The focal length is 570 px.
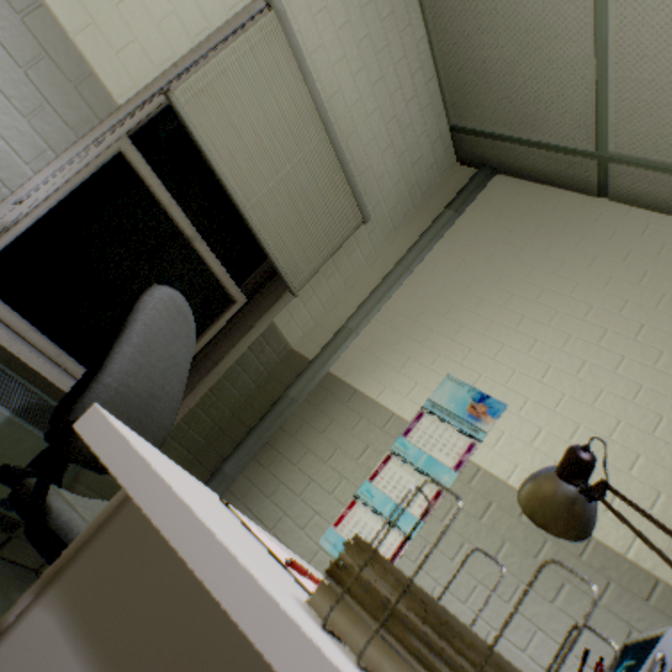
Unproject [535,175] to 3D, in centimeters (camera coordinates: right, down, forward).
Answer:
(120, -98, 337)

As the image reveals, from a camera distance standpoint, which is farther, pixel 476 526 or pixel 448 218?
pixel 448 218

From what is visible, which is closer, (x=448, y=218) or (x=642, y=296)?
(x=642, y=296)

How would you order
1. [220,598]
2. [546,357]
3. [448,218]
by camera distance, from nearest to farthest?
[220,598] < [546,357] < [448,218]

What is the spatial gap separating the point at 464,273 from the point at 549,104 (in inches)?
39.0

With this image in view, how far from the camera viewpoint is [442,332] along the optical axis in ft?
9.95

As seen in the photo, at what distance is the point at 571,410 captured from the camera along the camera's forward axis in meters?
2.56

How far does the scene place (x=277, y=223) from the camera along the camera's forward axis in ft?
9.20

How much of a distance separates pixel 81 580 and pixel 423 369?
2.32m

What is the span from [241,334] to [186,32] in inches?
57.4

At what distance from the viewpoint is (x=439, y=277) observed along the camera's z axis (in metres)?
3.26

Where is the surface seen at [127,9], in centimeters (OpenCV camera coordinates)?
(-75, -118, 198)

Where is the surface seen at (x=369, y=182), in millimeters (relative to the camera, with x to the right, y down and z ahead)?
(197, -897, 3249)

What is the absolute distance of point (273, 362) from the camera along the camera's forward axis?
328 centimetres

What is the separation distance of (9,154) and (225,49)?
3.01ft

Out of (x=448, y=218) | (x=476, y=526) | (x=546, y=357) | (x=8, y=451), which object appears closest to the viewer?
(x=8, y=451)

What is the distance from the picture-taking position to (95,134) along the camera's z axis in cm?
206

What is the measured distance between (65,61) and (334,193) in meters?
1.44

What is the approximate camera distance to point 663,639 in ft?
4.30

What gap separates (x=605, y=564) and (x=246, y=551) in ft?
6.37

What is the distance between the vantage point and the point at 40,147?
77.7 inches

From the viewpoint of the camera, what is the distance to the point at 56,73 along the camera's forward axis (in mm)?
1910

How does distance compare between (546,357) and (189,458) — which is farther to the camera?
(189,458)
